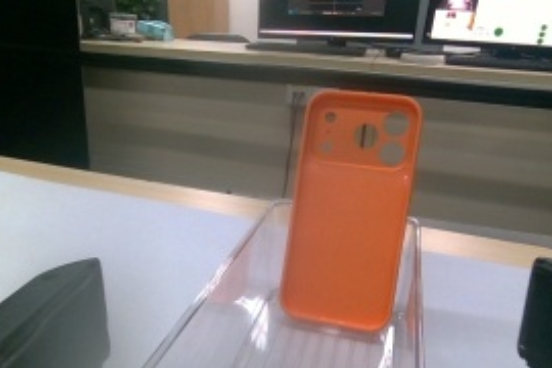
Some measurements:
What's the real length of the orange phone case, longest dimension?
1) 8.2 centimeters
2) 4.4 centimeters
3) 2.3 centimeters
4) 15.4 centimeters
4) 15.4 centimeters
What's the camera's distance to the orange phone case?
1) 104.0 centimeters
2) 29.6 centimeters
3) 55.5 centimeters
2) 29.6 centimeters
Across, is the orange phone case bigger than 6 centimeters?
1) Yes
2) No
1) Yes
